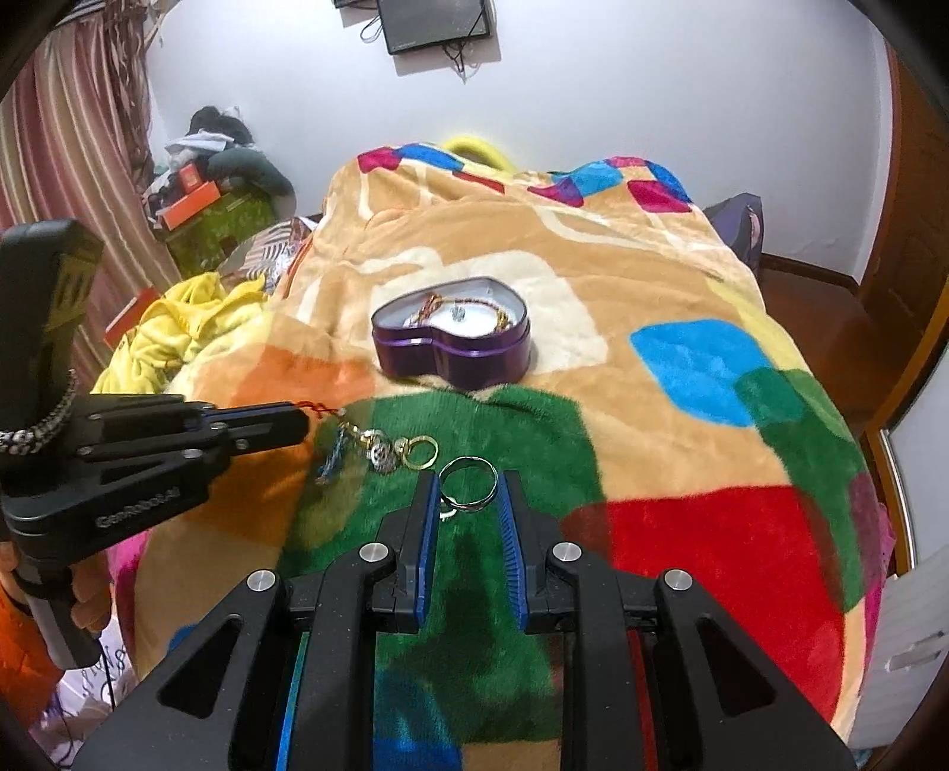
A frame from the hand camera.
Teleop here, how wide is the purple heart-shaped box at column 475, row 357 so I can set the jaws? 9.3 cm.
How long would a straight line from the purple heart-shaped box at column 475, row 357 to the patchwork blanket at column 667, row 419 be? 10.5 cm.
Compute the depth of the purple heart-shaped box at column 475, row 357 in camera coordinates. 19.1 cm.
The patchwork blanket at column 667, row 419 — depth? 16.5 cm.
